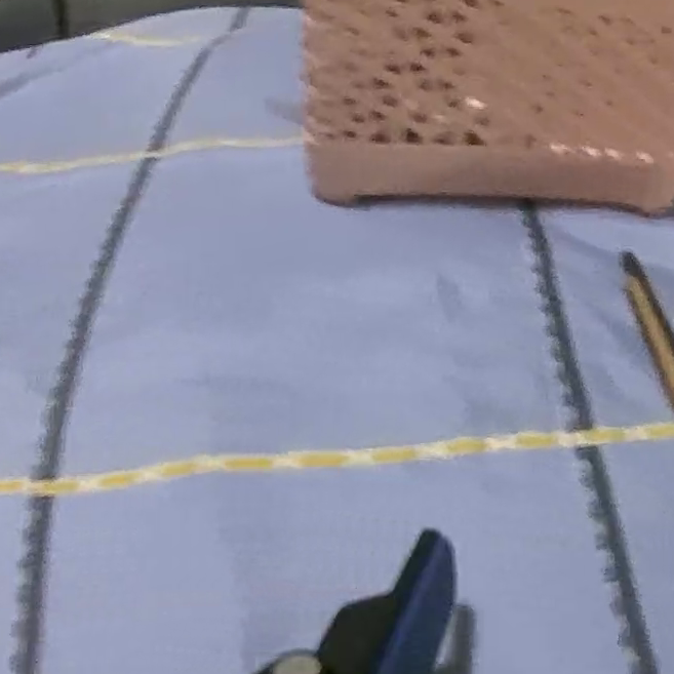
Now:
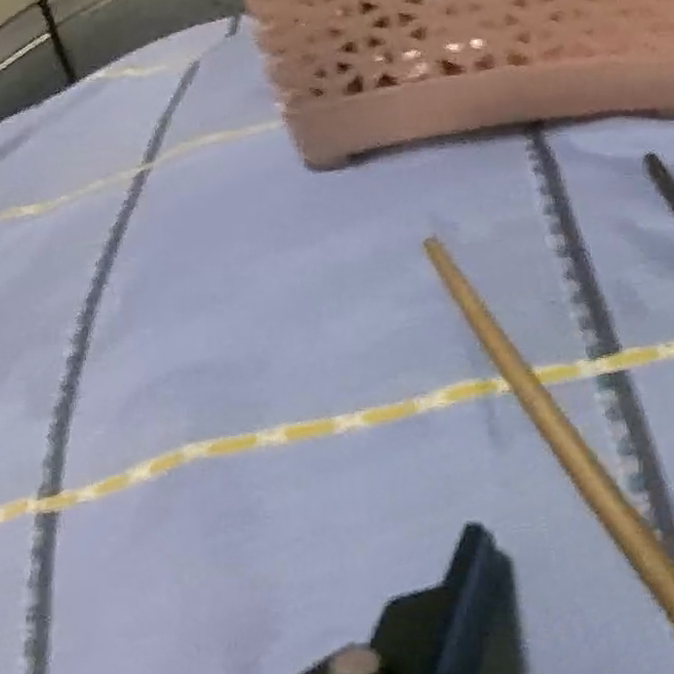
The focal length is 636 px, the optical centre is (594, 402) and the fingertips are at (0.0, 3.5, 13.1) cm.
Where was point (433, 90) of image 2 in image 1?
[451, 155]
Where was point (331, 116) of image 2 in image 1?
[355, 158]
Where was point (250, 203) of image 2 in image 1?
[261, 221]
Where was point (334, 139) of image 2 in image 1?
[352, 179]
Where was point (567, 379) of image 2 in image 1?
[548, 446]
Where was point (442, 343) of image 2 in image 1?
[441, 396]
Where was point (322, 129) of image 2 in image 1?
[343, 168]
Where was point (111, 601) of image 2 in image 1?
[116, 595]
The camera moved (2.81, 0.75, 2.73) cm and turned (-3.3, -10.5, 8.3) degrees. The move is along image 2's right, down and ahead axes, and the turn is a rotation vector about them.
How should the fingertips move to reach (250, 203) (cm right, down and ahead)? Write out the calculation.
Same point in image 1: (261, 221)
Lens distortion: noticeable, but triangulation still works here
With the camera's turn undone = (261, 221) rotated by (3.3, 10.5, -8.3) degrees = (371, 236)
Disparity in x = 371 - 250 = 121 px
Pixels from centre = 371 - 594 = -223 px
Depth = (focal length * move right - pixels from centre * move ahead) / disparity = (636 * 2.81 - (-223) * 2.73) / 121 = (1787.16 - (-608.79)) / 121 = 2395.95 / 121 = 19.8 cm
Right of the camera: about -12.5 cm
Down from the camera: about -7.2 cm
From the fingertips = (right, down, depth) - fingertips = (-12.5, -7.2, 19.8) - (0.0, 3.5, 13.1) = (-12.5, -10.7, 6.7) cm
Is that point where the fingertips would close? no
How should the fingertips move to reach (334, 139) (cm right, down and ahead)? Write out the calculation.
Same point in image 1: (352, 179)
Lens distortion: noticeable, but triangulation still works here
With the camera's turn undone = (352, 179) rotated by (3.3, 10.5, -8.3) degrees = (444, 179)
Disparity in x = 444 - 334 = 110 px
Pixels from centre = 444 - 594 = -150 px
Depth = (focal length * move right - pixels from centre * move ahead) / disparity = (636 * 2.81 - (-150) * 2.73) / 110 = (1787.16 - (-409.5)) / 110 = 2196.66 / 110 = 20.0 cm
Right of the camera: about -9.3 cm
Down from the camera: about -9.4 cm
From the fingertips = (right, down, depth) - fingertips = (-9.3, -9.4, 20.0) - (0.0, 3.5, 13.1) = (-9.3, -12.9, 6.9) cm
Is that point where the fingertips would close? no
